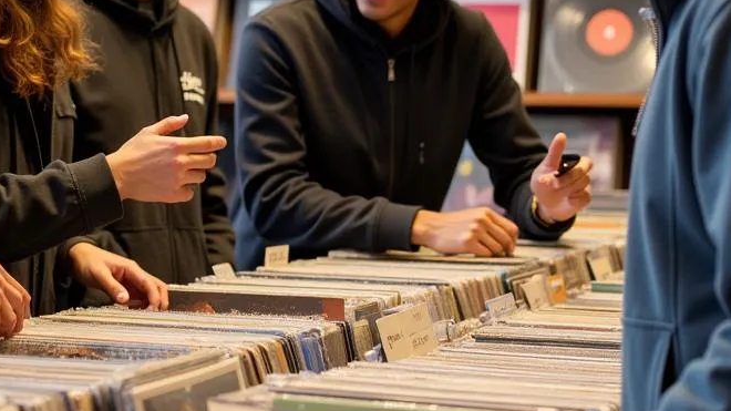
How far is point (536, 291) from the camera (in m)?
2.656
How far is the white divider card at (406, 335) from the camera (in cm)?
210.3
